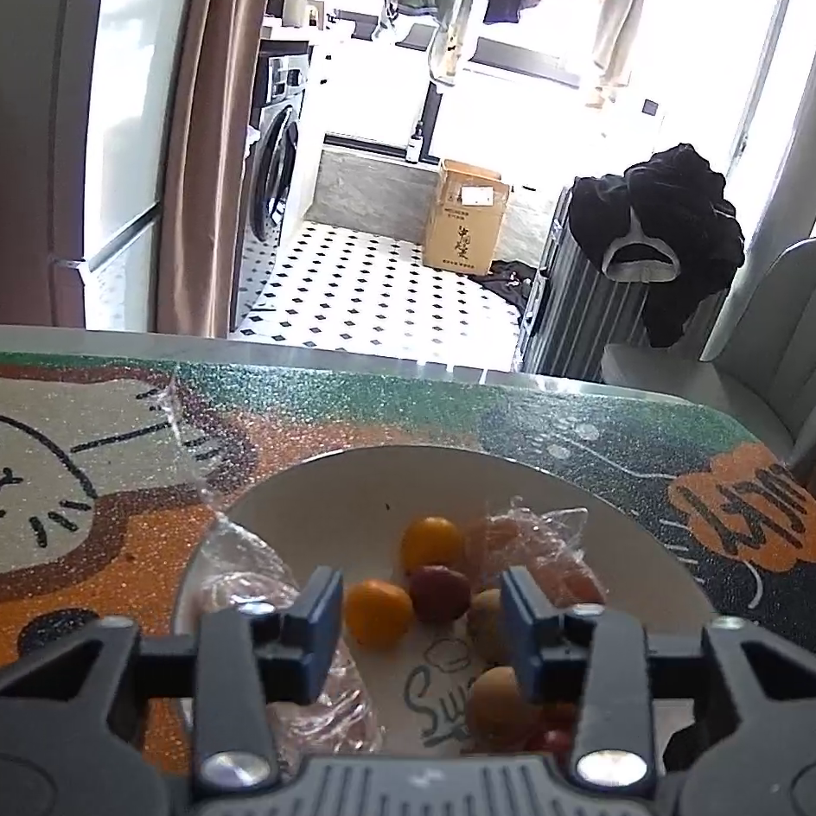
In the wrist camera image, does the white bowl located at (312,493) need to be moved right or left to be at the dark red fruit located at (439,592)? right
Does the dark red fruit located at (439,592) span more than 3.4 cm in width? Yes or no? no
